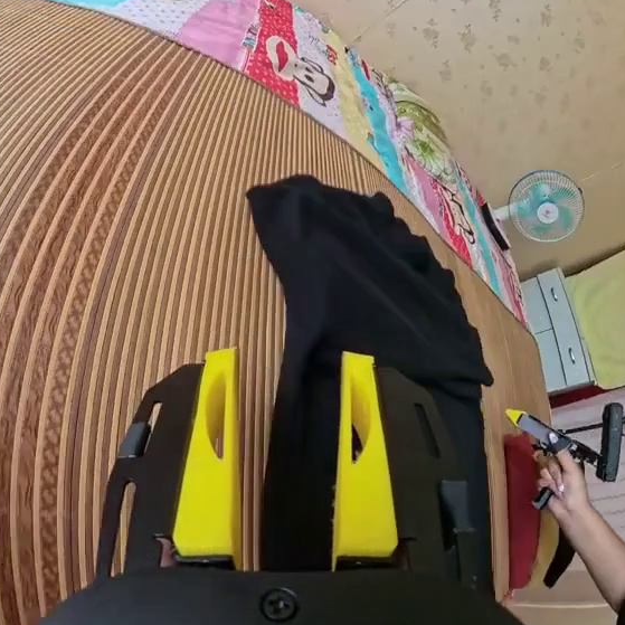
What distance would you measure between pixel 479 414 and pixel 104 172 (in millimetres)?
639

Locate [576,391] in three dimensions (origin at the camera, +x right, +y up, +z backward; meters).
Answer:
(2.098, -0.534, -1.934)

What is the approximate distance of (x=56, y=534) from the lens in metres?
0.106

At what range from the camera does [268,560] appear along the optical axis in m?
0.182

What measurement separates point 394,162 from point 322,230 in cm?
55.3

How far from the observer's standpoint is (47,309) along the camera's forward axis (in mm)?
149

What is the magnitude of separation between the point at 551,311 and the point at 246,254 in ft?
8.739

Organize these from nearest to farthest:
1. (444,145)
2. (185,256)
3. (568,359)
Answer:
(185,256) → (444,145) → (568,359)

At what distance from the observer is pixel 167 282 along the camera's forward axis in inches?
8.43

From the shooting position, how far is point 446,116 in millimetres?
1236

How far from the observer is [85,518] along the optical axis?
0.122m

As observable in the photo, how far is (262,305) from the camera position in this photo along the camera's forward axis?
0.875 feet

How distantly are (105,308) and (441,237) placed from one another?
2.453 ft

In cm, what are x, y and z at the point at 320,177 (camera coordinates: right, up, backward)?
(1.2, 18.7, -41.9)

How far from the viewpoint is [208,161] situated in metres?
0.286

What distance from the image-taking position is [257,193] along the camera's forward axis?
11.85 inches

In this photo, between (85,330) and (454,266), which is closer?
(85,330)

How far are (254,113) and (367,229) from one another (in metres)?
0.215

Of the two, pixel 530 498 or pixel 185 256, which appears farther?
pixel 530 498

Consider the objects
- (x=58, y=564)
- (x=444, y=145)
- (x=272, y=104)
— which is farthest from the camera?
(x=444, y=145)

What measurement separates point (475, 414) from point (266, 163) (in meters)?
0.518

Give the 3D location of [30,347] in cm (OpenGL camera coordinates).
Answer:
(-16.1, -1.4, -13.6)

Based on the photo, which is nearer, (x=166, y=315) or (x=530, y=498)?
(x=166, y=315)
